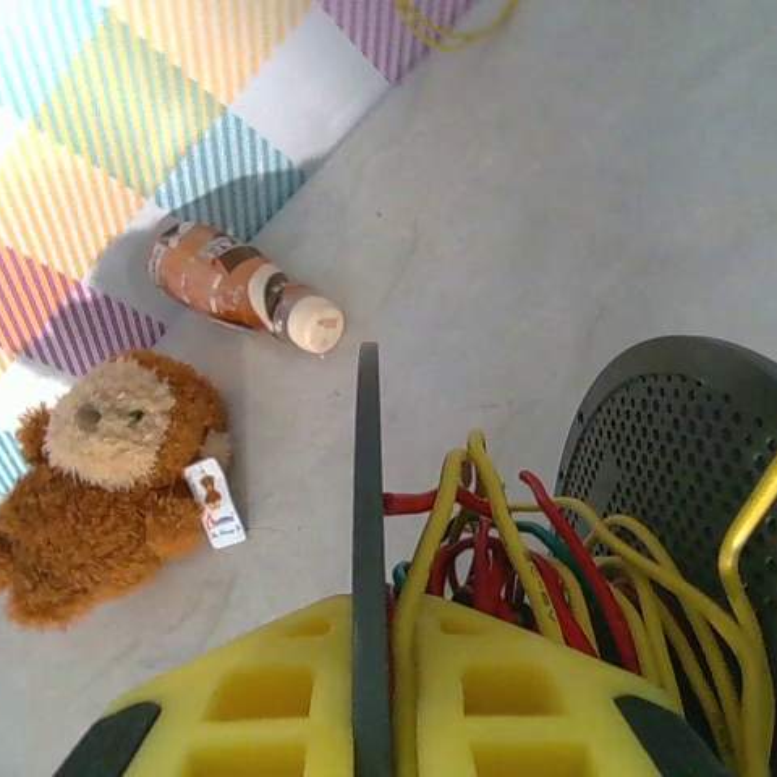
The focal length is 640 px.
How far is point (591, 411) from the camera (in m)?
0.178
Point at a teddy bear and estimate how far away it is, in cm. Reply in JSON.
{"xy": [102, 509], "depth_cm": 38.2}
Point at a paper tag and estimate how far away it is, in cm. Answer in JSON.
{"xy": [206, 478], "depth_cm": 39.5}
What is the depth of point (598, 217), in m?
0.309
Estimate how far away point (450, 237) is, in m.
0.366
